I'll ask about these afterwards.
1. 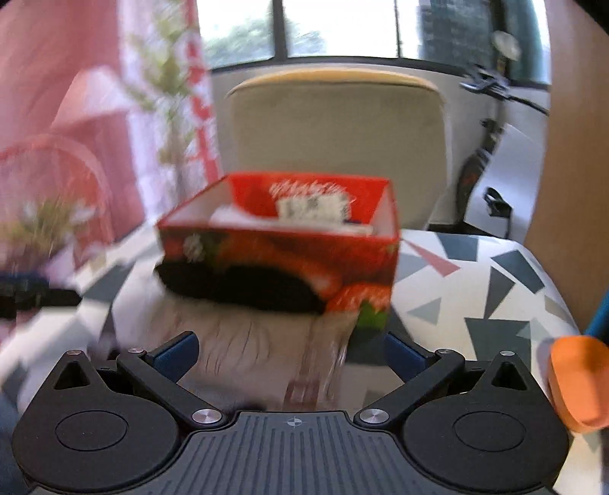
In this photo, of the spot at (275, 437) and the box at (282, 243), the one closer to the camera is the spot at (275, 437).
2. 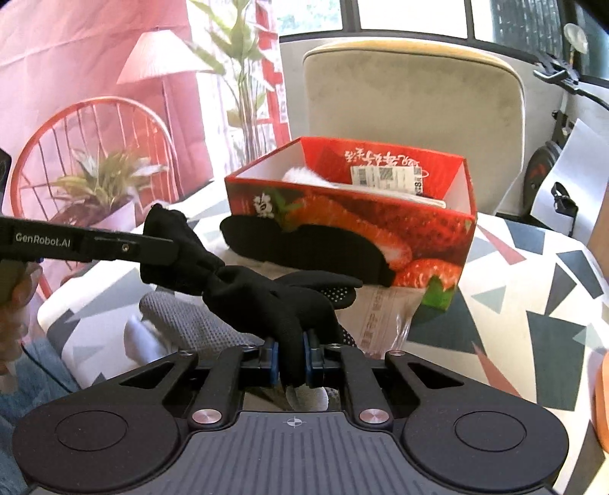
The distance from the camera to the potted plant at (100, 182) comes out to 47 centimeters.
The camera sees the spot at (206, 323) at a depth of 27 centimeters.
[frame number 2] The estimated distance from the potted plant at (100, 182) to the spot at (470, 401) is 64 centimeters.
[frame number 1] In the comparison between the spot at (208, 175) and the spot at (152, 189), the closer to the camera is the spot at (152, 189).
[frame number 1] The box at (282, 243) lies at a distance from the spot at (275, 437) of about 26 centimeters.
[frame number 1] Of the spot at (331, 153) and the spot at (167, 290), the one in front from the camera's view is the spot at (167, 290).
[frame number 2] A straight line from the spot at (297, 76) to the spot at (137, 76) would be 132 centimeters long.
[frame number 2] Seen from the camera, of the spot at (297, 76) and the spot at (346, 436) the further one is the spot at (297, 76).
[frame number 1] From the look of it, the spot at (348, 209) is 49 centimeters from the camera.
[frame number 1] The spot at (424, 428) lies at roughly 5 centimeters from the camera.
